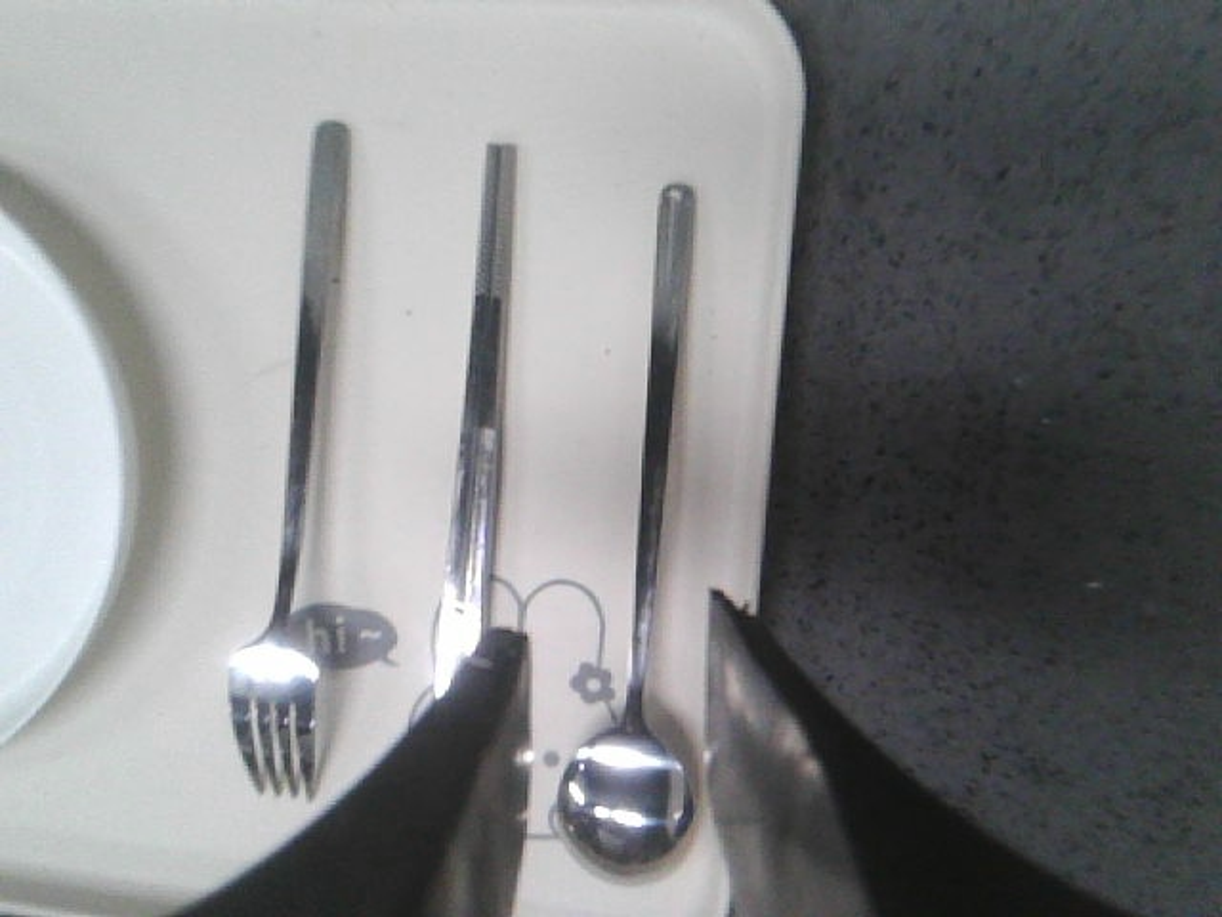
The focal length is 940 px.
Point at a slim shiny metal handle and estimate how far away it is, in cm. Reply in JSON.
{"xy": [676, 209], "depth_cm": 24.6}
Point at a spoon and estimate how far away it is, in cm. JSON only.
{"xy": [625, 807], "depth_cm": 24.8}
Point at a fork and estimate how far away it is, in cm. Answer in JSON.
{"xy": [273, 677], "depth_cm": 25.1}
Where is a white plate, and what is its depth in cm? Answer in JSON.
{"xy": [62, 453], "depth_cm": 26.2}
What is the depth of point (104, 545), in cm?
25.4
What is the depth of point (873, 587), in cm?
24.4
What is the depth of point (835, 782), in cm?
7.7
